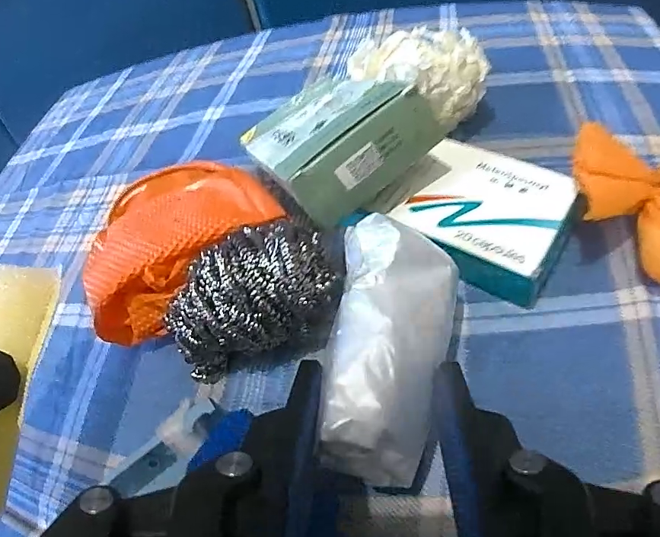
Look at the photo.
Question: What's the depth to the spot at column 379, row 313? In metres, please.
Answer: It's 0.115 m away.

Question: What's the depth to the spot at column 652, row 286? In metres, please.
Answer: It's 0.140 m away.

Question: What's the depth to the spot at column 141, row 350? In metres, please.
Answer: It's 0.187 m away.

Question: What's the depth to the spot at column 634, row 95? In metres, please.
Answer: It's 0.202 m away.

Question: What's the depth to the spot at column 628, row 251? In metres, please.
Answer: It's 0.151 m away.

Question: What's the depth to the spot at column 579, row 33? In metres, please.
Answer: It's 0.253 m away.

